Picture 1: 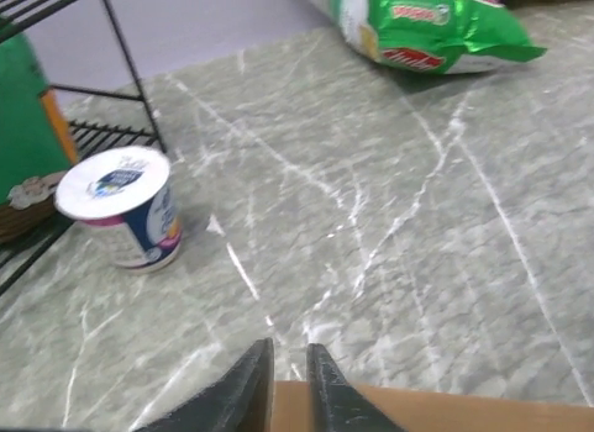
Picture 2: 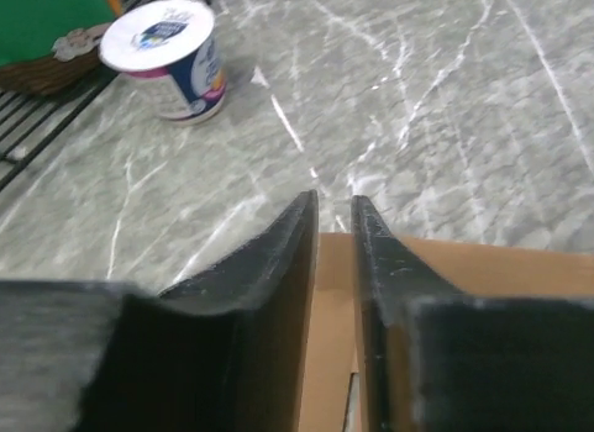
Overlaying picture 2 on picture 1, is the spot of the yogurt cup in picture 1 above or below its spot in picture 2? below
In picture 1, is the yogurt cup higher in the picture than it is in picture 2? no
